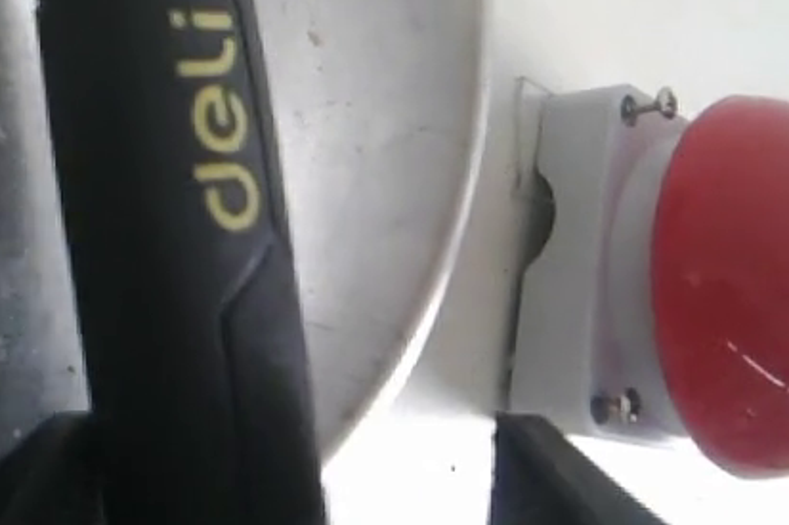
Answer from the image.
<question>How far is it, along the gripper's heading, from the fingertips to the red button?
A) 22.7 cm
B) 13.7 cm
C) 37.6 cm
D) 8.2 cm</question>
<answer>D) 8.2 cm</answer>
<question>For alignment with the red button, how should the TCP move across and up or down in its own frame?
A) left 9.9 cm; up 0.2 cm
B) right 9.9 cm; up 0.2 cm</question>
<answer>B) right 9.9 cm; up 0.2 cm</answer>
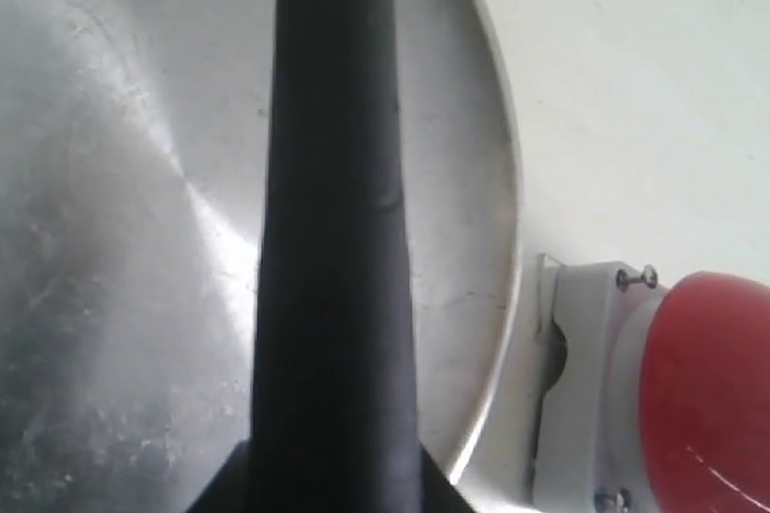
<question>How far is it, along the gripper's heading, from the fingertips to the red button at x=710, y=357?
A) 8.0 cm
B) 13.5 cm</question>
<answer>A) 8.0 cm</answer>
